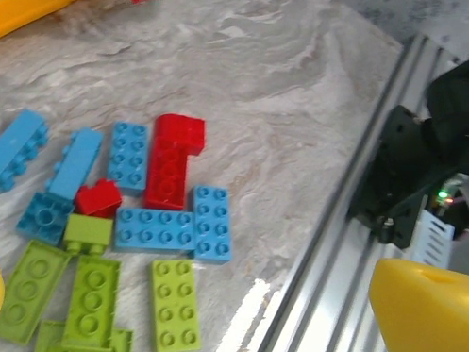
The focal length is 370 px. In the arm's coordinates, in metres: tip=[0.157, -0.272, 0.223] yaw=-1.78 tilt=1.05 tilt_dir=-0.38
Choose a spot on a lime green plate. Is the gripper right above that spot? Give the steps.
Lime green plate: pixel (177, 303)
Spot straight below the gripper: (106, 342)
Offset right in the picture: about 0.049 m
Offset up in the picture: about 0.028 m
Picture right, in the arm's axes = (cos(yaw), sin(yaw)) = (cos(-1.78), sin(-1.78)) = (-0.208, -0.978)
Picture up, in the arm's axes = (-sin(yaw), cos(yaw)) = (0.978, -0.208)
Move = offset right * picture right + offset up * picture up = 0.049 * (-0.208, -0.978) + 0.028 * (0.978, -0.208) = (0.017, -0.054) m
Target = tip + move = (0.157, -0.272) + (0.017, -0.054) = (0.174, -0.326) m
Length of the move = sqrt(0.017^2 + (-0.054)^2) = 0.057 m
Lined up (within 0.02 m)? 0.057 >= 0.02, so no
